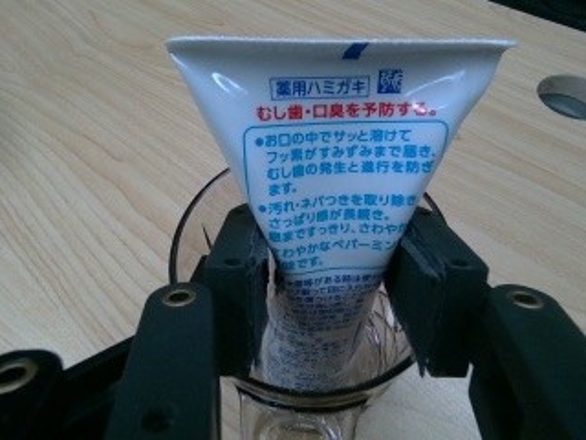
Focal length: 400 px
The estimated depth of the white toothpaste tube at x=339, y=193 from the camera is 8cm.
The photo places pixel x=535, y=252 at a depth of 22cm.
In this image, the depth of pixel x=394, y=72 is roughly 7cm.
From where the picture was taken, pixel x=497, y=330 is about 7cm away.
In this photo, of pixel x=482, y=68 and pixel x=116, y=33, the one closer to the camera is pixel x=482, y=68.
